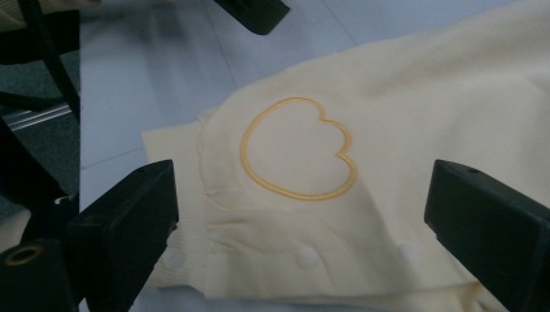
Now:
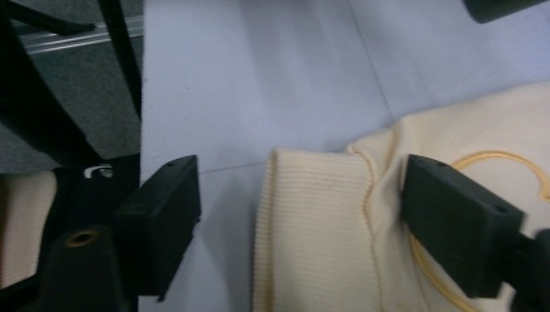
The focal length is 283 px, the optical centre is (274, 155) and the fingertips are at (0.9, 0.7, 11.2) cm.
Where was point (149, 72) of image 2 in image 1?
[85, 102]
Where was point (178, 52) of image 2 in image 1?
[104, 87]
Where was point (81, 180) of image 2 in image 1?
[52, 206]
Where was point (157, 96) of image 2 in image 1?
[90, 116]
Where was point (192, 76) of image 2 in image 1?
[113, 99]
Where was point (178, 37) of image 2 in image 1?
[103, 77]
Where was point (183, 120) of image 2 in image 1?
[108, 127]
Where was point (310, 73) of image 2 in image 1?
[188, 82]
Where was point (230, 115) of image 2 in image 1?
[137, 118]
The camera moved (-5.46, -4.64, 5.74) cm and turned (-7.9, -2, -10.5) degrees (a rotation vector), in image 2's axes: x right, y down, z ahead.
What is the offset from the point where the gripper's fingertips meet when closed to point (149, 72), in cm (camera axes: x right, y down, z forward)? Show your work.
Same point in image 1: (85, 102)
Lens distortion: small
Corrected for the turn = (85, 102) rotated by (7.9, 2, 10.5) degrees = (108, 28)
Shift in y = 28 - 72 = -44 px
Pixels from centre = 28 - 155 = -127 px
Depth = (focal length * move down - pixels from centre * move ahead) / shift = (283 * (-4.64) - (-127) * 5.74) / (-44) = (-1313.12 - (-728.98)) / (-44) = -584.14 / (-44) = 13.3 cm
Right of the camera = (x - centre x) * depth / focal length = (149 - 274) * 13.3 / 283 = -5.9 cm
Down from the camera = (y - centre y) * depth / focal length = (72 - 155) * 13.3 / 283 = -3.9 cm
From the fingertips = (right, down, depth) - fingertips = (-5.9, -3.9, 13.3) - (0.9, 0.7, 11.2) = (-6.8, -4.6, 2.1) cm
Would closing now pinch that exact spot? no
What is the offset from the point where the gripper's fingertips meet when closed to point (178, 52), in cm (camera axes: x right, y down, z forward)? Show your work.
Same point in image 1: (104, 87)
Lens distortion: small
Corrected for the turn = (104, 87) rotated by (7.9, 2, 10.5) degrees = (128, 15)
Shift in x = 128 - 178 = -50 px
Pixels from centre = 128 - 274 = -146 px
Depth = (focal length * move right - pixels from centre * move ahead) / shift = (283 * (-5.46) - (-146) * 5.74) / (-50) = (-1545.18 - (-838.04)) / (-50) = -707.14 / (-50) = 14.1 cm
Right of the camera = (x - centre x) * depth / focal length = (178 - 274) * 14.1 / 283 = -4.8 cm
Down from the camera = (y - centre y) * depth / focal length = (52 - 155) * 14.1 / 283 = -5.1 cm
From the fingertips = (right, down, depth) - fingertips = (-4.8, -5.1, 14.1) - (0.9, 0.7, 11.2) = (-5.7, -5.8, 2.9) cm
Would closing now pinch that exact spot? no
